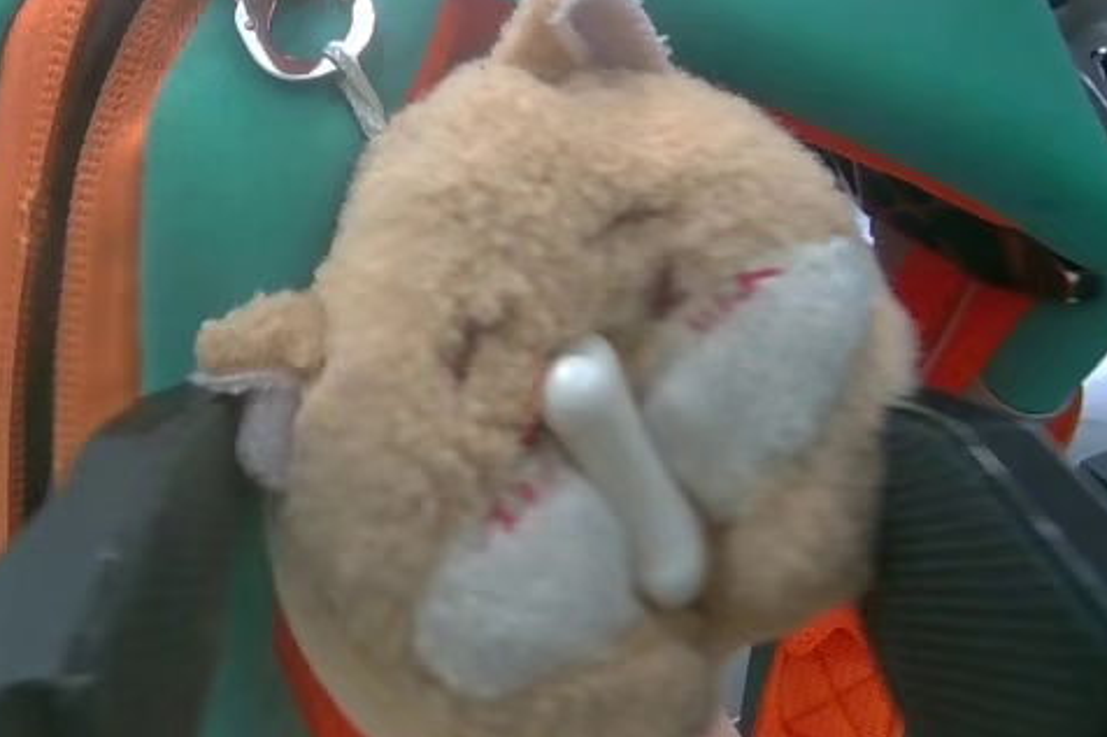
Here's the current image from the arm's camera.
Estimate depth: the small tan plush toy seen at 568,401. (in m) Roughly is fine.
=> ~0.08 m.
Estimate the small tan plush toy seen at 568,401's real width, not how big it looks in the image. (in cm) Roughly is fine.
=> ~7 cm.
